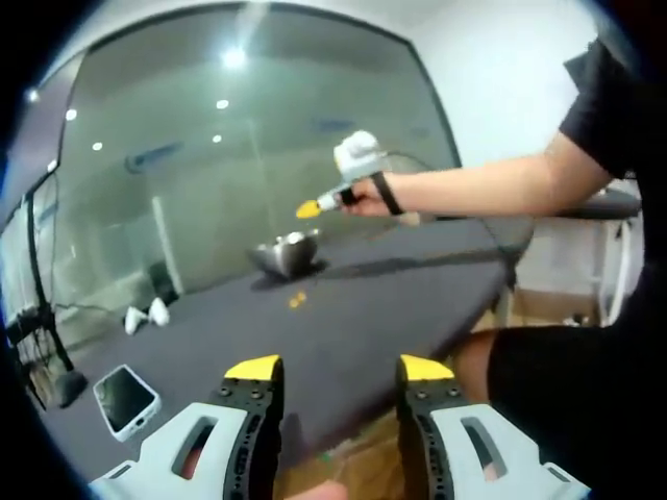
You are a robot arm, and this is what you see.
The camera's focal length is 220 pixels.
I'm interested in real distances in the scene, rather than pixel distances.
Pixel (279, 300) and pixel (505, 253) are 42.3 cm apart.
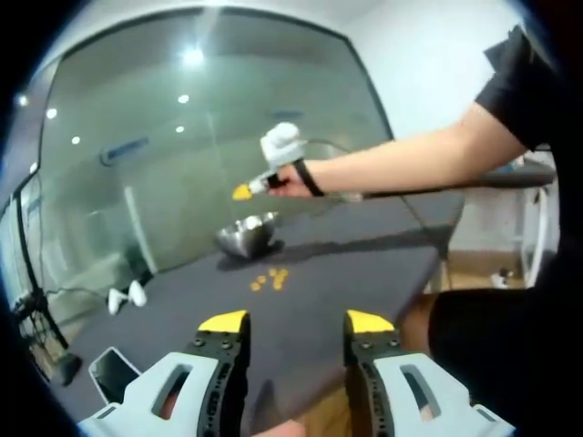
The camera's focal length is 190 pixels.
Pixel (375, 199) and pixel (181, 98) are 99.1 cm apart.
